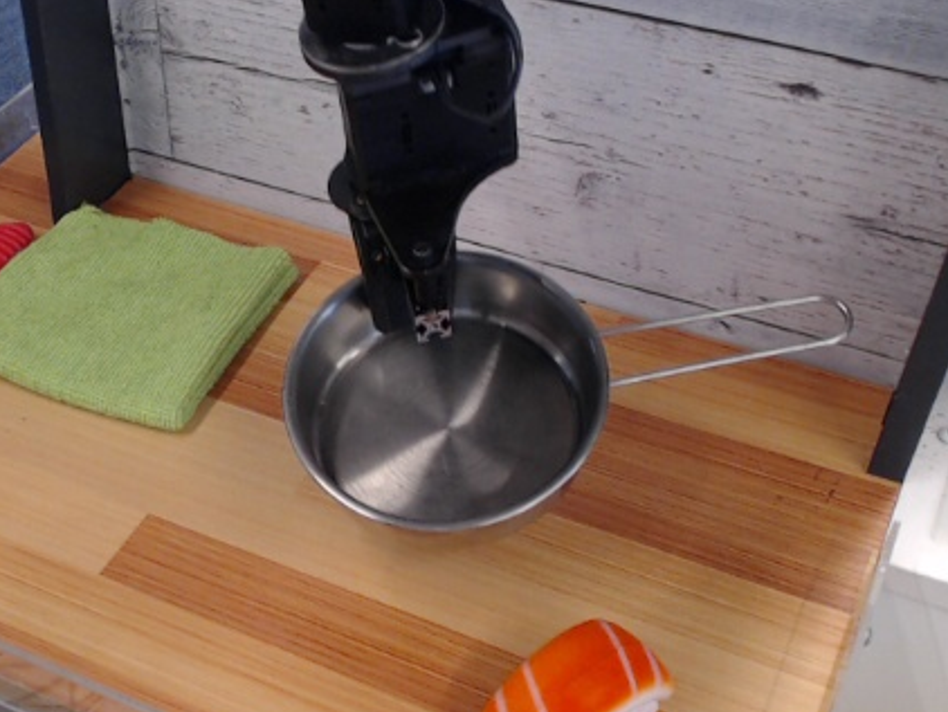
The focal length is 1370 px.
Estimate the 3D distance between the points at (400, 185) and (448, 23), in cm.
4.8
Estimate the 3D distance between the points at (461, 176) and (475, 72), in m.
0.031
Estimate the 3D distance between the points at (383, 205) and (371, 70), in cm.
4.3
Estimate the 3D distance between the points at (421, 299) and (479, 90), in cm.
5.9
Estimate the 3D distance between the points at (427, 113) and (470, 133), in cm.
1.5
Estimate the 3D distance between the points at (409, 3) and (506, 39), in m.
0.029
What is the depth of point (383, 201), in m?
0.390
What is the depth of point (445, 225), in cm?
37.9
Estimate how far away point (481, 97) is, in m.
0.378
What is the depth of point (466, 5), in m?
0.369
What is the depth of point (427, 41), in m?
0.360
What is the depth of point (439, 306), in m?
0.385
